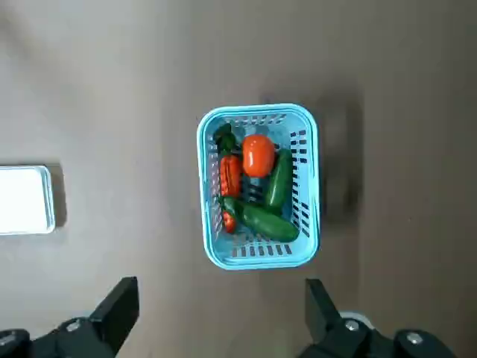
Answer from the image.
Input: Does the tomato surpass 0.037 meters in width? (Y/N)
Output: Y
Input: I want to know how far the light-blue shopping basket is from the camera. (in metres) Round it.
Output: 0.48 meters
